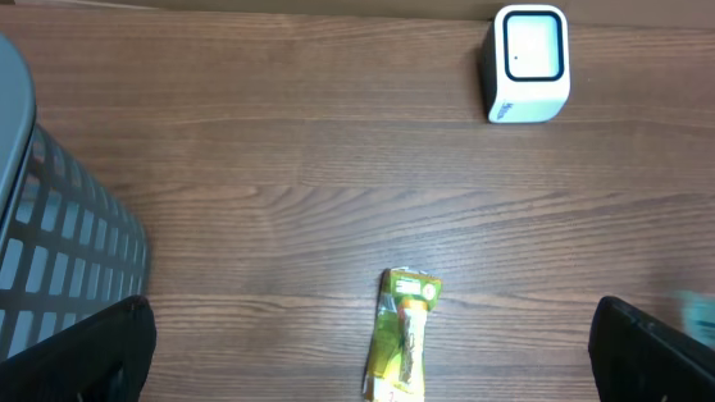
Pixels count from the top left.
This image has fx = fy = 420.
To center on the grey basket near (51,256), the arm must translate left.
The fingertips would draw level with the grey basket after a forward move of 5.4 in.
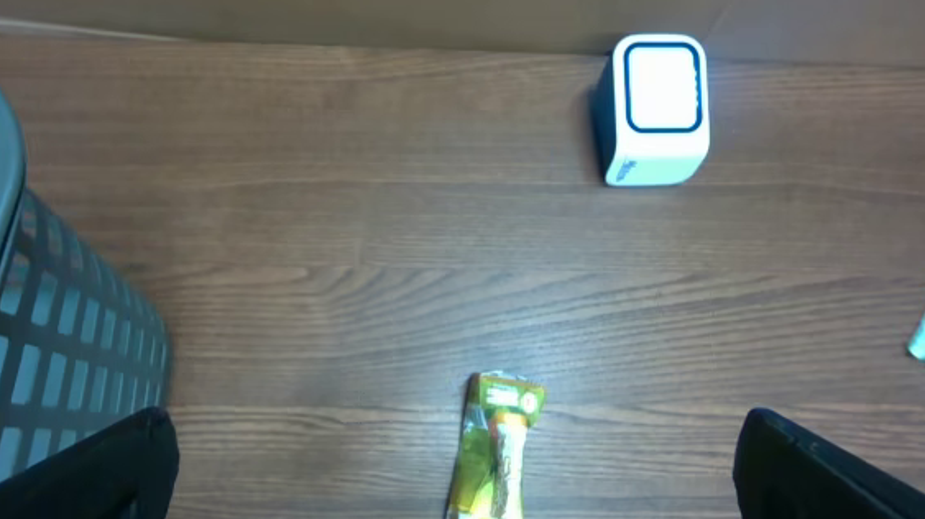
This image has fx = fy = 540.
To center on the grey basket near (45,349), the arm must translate left.
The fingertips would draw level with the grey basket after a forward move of 5.5 in.
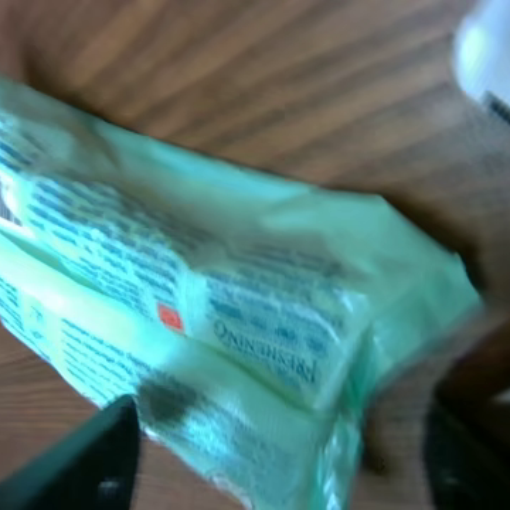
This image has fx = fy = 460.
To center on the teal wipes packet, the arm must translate left.
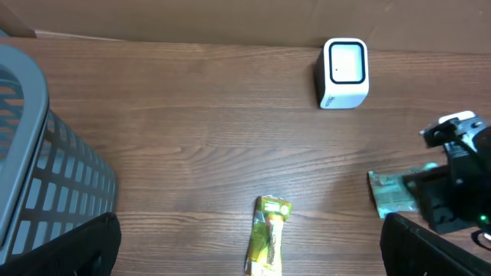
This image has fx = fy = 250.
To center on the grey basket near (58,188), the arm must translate left.
